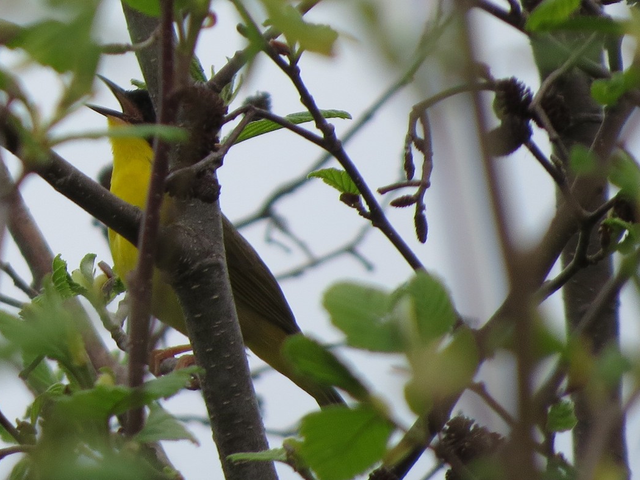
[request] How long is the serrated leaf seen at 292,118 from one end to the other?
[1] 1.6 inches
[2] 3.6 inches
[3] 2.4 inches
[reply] [1]
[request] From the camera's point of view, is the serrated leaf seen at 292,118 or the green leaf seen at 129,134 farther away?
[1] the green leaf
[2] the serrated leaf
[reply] [2]
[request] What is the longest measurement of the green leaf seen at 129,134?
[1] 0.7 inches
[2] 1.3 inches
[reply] [2]
